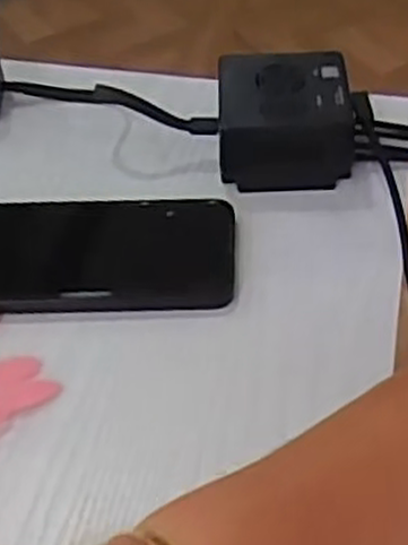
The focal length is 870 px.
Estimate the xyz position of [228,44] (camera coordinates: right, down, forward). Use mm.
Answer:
(63, -573, 2164)

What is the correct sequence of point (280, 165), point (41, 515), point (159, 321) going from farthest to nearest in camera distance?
point (280, 165)
point (159, 321)
point (41, 515)

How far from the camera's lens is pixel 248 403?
418 millimetres

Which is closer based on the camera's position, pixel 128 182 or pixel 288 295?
pixel 288 295

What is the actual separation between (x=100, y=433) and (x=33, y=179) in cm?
17.7

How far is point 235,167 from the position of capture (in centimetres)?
50.7

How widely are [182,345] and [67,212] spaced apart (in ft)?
0.380

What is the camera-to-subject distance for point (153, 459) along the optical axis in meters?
0.400

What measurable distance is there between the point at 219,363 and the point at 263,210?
0.111 metres

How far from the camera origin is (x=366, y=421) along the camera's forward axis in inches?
13.55

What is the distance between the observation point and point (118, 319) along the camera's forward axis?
17.87 inches

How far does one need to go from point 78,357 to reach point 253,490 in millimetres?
149

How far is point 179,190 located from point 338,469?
23.2 centimetres

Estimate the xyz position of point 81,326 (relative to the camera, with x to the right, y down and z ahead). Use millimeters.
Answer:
(-62, 27, 453)

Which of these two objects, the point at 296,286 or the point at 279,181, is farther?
the point at 279,181

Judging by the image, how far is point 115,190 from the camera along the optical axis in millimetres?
509

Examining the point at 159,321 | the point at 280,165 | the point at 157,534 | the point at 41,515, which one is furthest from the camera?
the point at 280,165

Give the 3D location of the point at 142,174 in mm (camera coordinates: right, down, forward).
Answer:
(-37, -60, 529)

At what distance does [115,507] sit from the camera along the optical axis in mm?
388

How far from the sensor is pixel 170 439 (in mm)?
407

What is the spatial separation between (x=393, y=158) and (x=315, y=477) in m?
0.263

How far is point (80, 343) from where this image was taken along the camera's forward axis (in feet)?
1.466
